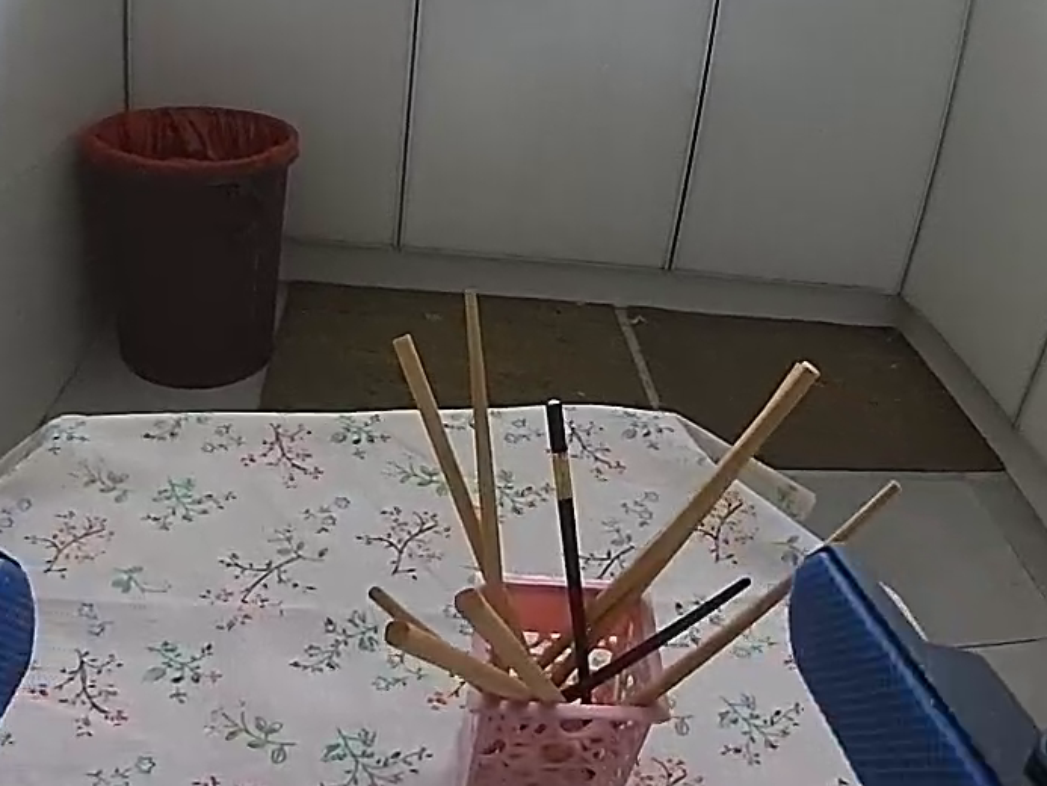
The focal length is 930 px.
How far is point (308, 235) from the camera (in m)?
1.342
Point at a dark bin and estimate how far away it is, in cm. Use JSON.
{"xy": [177, 188], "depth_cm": 99.4}
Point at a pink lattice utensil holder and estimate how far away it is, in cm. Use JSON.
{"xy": [547, 767], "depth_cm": 34.1}
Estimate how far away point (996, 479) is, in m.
1.054
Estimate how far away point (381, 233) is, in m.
1.339
